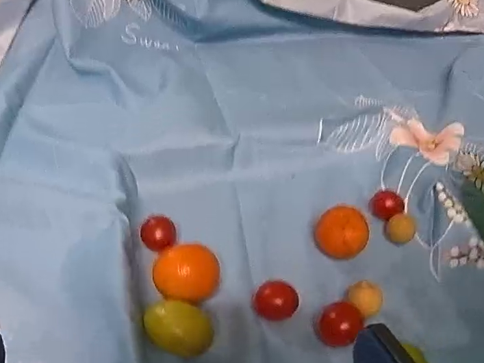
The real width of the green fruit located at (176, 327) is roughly 4.5 cm.
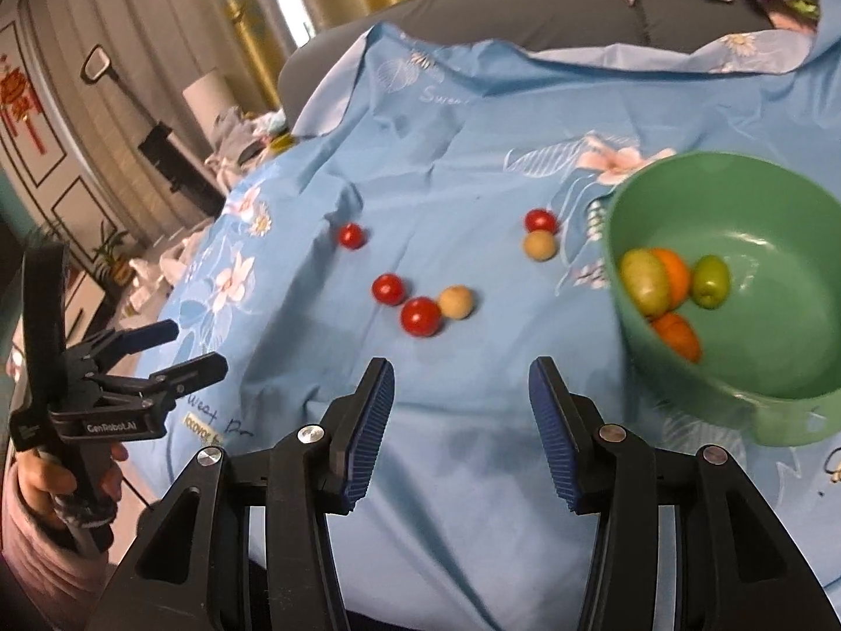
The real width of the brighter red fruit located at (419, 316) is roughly 3.1 cm.
